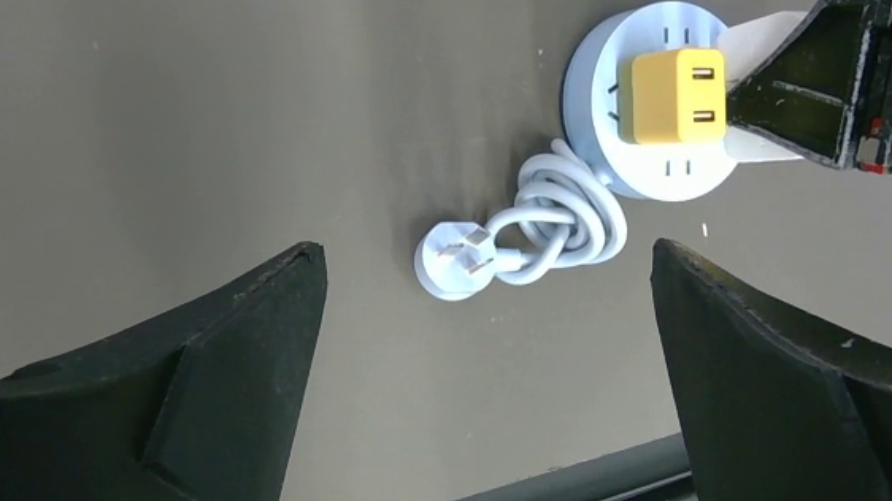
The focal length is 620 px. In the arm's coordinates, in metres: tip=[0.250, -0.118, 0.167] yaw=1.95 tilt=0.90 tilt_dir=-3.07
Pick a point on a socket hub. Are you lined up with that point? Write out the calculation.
Socket hub: pixel (600, 99)
Spot straight below the gripper: (375, 211)
Gap right in the image ≈ 0.102 m
Gap up in the image ≈ 0.052 m
Image right, in the arm's axes = (cos(yaw), sin(yaw)) = (cos(1.95), sin(1.95)) = (-0.370, 0.929)
Image up, in the arm's axes = (-sin(yaw), cos(yaw)) = (-0.929, -0.370)
Move = gap right × image right + gap up × image up = 0.102 × (-0.370, 0.929) + 0.052 × (-0.929, -0.370) = (-0.086, 0.076) m
New position = tip + move = (0.250, -0.118) + (-0.086, 0.076) = (0.164, -0.042) m
Length of the move = √((-0.086)² + 0.076²) = 0.115 m
Lined up (within 0.02 m)? 0.115 ≥ 0.02, so no
